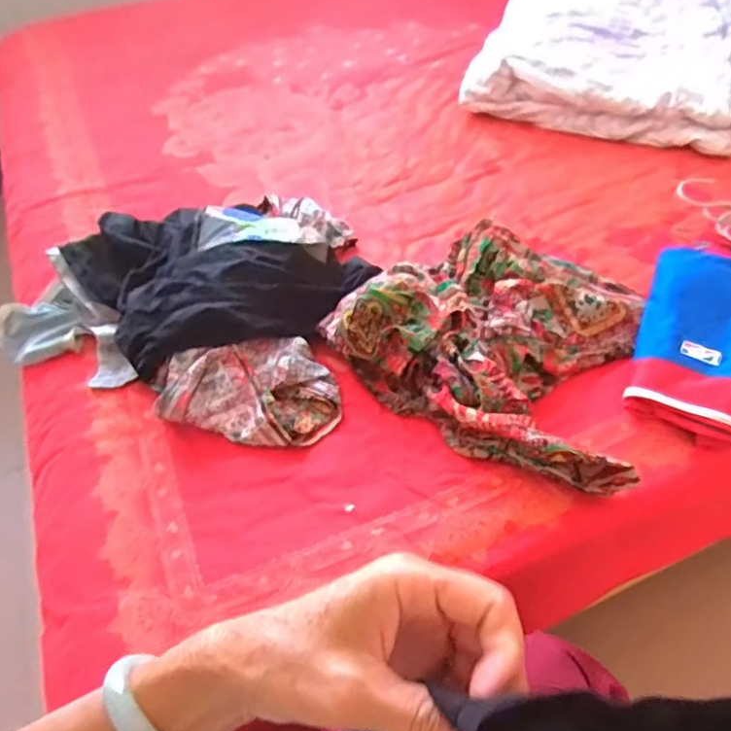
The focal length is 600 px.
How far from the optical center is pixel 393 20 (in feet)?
4.931

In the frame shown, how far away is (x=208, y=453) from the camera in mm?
665

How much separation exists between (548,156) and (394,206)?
0.294 metres

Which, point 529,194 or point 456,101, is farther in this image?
point 456,101

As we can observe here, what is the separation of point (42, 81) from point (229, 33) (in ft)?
1.357

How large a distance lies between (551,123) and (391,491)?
792 mm

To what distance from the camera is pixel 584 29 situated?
1.143 m

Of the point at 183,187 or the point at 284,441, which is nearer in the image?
the point at 284,441

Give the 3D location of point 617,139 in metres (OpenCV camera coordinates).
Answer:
(0.440, -0.374, 1.057)

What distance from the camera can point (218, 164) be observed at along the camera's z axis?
1150mm

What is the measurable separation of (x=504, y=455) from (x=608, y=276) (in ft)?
1.186

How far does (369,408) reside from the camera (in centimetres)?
68.8

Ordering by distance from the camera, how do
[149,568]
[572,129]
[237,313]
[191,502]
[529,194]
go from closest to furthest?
[149,568] < [191,502] < [237,313] < [529,194] < [572,129]

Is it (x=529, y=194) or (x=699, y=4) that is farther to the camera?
(x=699, y=4)

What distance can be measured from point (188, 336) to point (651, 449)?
0.529 m

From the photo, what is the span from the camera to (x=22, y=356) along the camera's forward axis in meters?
0.824

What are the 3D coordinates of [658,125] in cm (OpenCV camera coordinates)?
(49.2, -38.4, 101.8)

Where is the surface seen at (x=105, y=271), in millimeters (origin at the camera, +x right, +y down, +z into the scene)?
(-318, -105, 828)

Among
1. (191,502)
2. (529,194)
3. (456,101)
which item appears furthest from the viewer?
(456,101)

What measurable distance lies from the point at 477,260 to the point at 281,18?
1093mm

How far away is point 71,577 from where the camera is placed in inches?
22.84

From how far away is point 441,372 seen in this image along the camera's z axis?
63.0cm

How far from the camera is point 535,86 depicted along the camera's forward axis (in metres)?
1.074
